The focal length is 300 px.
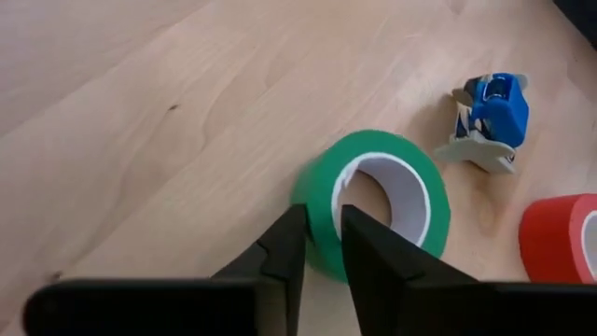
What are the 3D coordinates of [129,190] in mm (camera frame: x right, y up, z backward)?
(-53, -7, -94)

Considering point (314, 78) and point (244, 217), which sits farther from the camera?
point (314, 78)

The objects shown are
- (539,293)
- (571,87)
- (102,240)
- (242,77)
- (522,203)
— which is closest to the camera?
(539,293)

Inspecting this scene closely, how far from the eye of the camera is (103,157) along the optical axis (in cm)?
9.4

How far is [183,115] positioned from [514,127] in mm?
139

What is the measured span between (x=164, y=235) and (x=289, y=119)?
0.197 ft

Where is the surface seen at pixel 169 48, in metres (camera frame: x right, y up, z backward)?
(-0.046, 0.043, -0.108)

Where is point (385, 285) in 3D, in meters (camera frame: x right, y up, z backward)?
(0.020, -0.026, -0.067)

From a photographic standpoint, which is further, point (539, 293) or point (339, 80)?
point (339, 80)

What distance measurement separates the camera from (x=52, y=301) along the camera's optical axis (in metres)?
0.034

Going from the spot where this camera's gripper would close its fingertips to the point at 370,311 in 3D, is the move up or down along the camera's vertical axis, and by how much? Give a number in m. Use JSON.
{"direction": "down", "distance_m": 0.018}

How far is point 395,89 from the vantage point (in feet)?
0.447

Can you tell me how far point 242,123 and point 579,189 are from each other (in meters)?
0.183

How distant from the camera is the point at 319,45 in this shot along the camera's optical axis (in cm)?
12.8

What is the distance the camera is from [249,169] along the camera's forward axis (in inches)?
4.25

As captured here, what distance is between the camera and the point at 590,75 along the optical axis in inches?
7.37

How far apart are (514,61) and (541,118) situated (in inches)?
1.37

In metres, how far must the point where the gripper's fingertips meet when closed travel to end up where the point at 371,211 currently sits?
0.021

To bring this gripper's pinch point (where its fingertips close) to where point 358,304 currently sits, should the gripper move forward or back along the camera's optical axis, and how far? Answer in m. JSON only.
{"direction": "back", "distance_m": 0.023}

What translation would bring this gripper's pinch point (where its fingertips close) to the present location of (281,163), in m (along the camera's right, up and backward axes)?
(-0.016, 0.020, -0.003)

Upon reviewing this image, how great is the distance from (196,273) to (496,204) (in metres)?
0.135

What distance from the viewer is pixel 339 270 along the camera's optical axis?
0.316ft

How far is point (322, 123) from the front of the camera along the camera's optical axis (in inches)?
4.76

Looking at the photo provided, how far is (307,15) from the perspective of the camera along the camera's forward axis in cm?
13.0

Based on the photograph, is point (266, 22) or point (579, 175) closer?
point (266, 22)

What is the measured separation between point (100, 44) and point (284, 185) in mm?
78

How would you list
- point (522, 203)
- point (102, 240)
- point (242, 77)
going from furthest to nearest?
point (522, 203) → point (242, 77) → point (102, 240)
